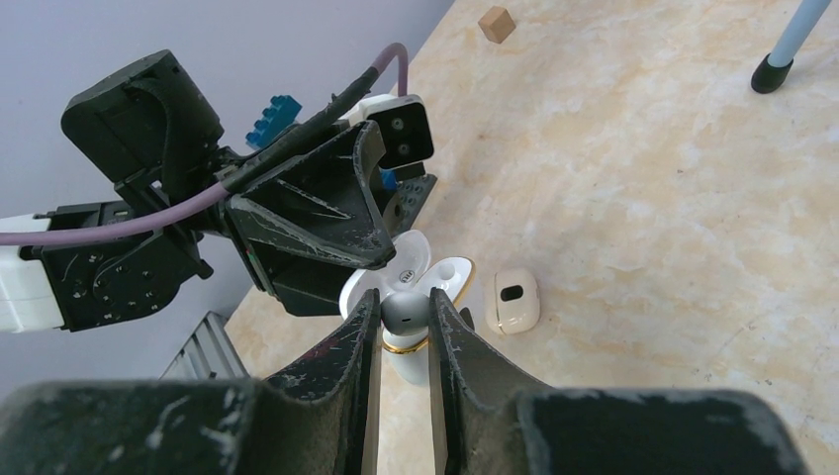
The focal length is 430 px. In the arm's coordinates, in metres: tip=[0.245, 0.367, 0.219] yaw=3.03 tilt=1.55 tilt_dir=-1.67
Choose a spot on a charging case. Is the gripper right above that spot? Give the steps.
Charging case: at (449, 278)
Where the gripper would land: (592, 431)
Gap right in the image ≈ 0.003 m
Gap up in the image ≈ 0.019 m
Image right, in the arm's axes = (cos(yaw), sin(yaw)) = (cos(3.03), sin(3.03)) = (-0.994, 0.111)
Image up, in the arm's axes = (-sin(yaw), cos(yaw)) = (-0.111, -0.994)
Move = gap right * image right + gap up * image up = 0.003 * (-0.994, 0.111) + 0.019 * (-0.111, -0.994) = (-0.005, -0.019) m
Target = tip + move = (0.245, 0.367) + (-0.005, -0.019) = (0.240, 0.348) m
Distance to move = sqrt((-0.005)^2 + (-0.019)^2) = 0.01965 m
Lined up (within 0.02 m)? 0.01965 < 0.02, so yes
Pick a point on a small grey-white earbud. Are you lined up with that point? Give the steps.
Small grey-white earbud: at (406, 313)
Where the gripper would land: (592, 431)
Gap right in the image ≈ 0.002 m
Gap up in the image ≈ -0.009 m (as if seen from straight overhead; perspective puts the point's pixel above the landing spot)
Image right, in the arm's axes = (cos(yaw), sin(yaw)) = (cos(3.03), sin(3.03)) = (-0.994, 0.111)
Image up, in the arm's axes = (-sin(yaw), cos(yaw)) = (-0.111, -0.994)
Move = gap right * image right + gap up * image up = 0.002 * (-0.994, 0.111) + (-0.009) * (-0.111, -0.994) = (-0.001, 0.009) m
Target = tip + move = (0.245, 0.367) + (-0.001, 0.009) = (0.244, 0.376) m
Distance to move = sqrt((-0.001)^2 + 0.009^2) = 0.009 m
Lined up (within 0.02 m)? 0.009 < 0.02, so yes
